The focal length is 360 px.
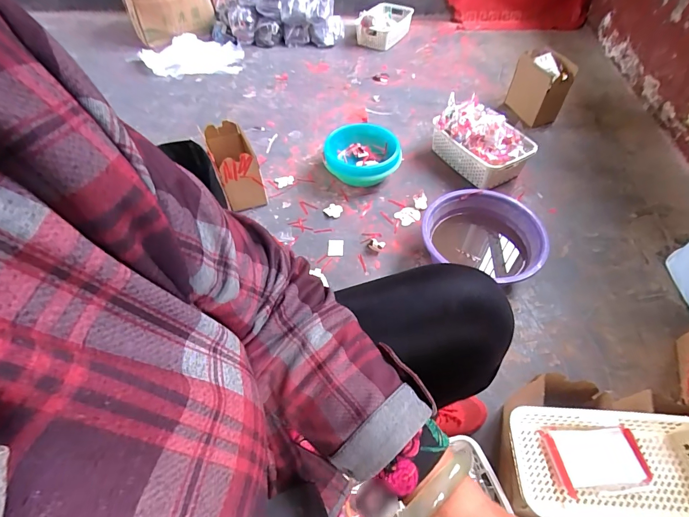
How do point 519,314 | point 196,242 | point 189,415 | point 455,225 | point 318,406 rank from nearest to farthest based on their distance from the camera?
point 189,415 < point 196,242 < point 318,406 < point 519,314 < point 455,225

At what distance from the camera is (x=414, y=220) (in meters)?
1.043

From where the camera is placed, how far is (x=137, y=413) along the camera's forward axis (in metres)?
0.148

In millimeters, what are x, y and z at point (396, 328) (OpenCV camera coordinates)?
(52, 71, 364)

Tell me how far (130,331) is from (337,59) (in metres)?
1.732

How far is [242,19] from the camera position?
1883 mm

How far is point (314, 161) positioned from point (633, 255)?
962 mm

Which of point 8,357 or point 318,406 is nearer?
point 8,357

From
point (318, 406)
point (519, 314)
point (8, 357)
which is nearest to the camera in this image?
point (8, 357)

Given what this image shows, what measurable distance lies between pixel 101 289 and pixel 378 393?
0.189 m

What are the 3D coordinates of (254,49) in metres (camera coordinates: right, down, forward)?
(-0.472, -1.094, 1.897)

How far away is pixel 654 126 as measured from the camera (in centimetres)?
130.3

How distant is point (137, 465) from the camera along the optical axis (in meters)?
0.148

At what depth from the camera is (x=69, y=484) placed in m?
0.128

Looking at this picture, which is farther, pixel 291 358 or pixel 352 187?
pixel 352 187

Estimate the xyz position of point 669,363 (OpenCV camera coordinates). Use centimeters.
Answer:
(70.3, 22.8, 78.2)

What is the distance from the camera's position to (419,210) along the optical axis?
107.1 centimetres

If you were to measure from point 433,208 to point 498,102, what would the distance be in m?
0.757

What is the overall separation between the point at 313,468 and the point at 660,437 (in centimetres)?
52.2

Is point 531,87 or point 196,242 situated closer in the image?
point 196,242

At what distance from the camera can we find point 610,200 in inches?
42.76

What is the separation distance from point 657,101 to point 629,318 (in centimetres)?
92.6

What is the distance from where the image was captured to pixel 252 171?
0.999 meters
